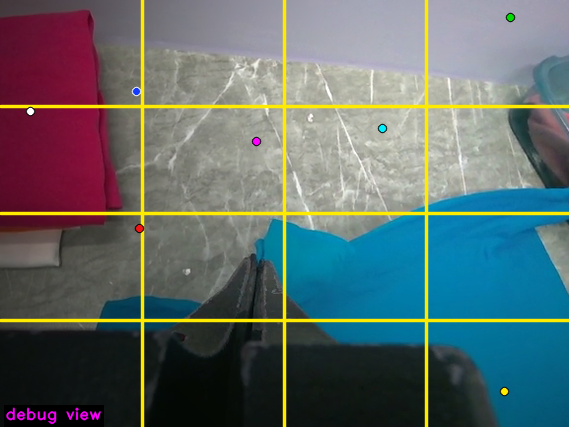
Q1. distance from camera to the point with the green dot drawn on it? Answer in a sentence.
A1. The camera is 54.5 centimeters from the point with the green dot drawn on it.

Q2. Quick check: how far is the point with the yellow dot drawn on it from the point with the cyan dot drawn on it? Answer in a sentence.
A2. My estimate is 35.8 centimeters.

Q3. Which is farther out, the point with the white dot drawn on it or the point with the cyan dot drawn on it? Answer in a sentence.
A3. the point with the cyan dot drawn on it

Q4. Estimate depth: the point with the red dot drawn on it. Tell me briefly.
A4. Close to 37.1 centimeters.

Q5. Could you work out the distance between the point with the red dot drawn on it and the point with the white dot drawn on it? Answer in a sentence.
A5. They're about 13.3 centimeters apart.

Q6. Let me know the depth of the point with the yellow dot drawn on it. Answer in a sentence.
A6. The point with the yellow dot drawn on it sits about 44.7 centimeters away.

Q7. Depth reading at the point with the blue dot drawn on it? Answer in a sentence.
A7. The depth is 42.6 centimeters.

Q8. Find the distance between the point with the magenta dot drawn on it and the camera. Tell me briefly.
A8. 45.7 centimeters from the camera.

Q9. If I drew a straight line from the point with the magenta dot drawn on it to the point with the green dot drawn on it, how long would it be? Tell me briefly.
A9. Roughly 40.4 centimeters.

